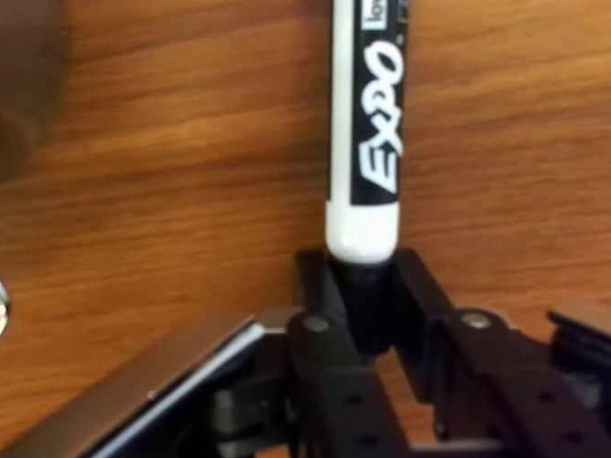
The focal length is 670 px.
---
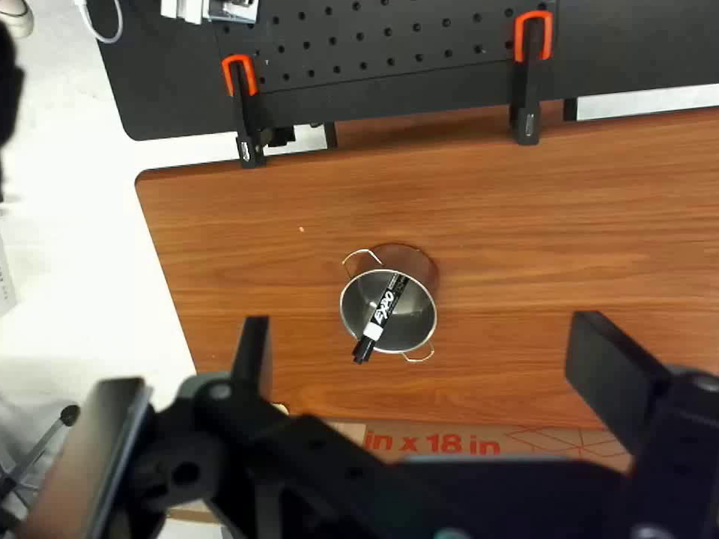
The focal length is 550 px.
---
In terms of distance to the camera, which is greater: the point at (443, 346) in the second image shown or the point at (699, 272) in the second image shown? the point at (443, 346) in the second image shown
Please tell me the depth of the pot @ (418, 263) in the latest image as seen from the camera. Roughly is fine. 0.56 meters
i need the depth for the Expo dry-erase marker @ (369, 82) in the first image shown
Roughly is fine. 0.15 meters
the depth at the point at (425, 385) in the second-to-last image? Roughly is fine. 0.14 meters
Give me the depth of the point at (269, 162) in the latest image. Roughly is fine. 0.58 meters
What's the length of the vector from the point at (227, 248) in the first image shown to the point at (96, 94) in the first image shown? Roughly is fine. 0.05 meters
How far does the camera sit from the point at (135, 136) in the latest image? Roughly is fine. 0.59 meters
